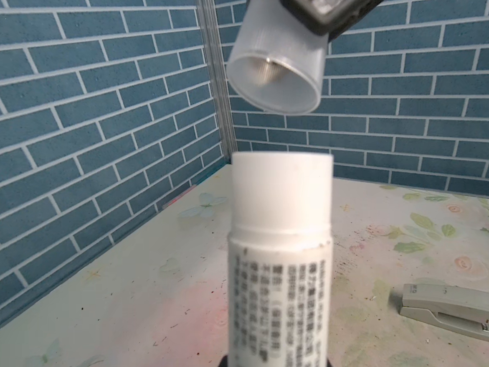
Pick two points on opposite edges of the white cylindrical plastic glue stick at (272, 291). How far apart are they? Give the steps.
Real size: about 2.3 cm
Endpoints: (228, 291), (330, 291)
Apparent size = 330 - 228 = 102 px
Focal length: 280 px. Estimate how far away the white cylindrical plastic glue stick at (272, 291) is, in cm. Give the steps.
Distance from the camera = focal length * real size / apparent size = 280 * 2.3 / 102 = 6.3 cm
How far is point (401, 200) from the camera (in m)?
0.590
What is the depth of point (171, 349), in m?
0.365
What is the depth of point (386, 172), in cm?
70.1
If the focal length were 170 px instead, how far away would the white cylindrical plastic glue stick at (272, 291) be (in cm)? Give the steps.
Distance from the camera = focal length * real size / apparent size = 170 * 2.3 / 102 = 3.8 cm
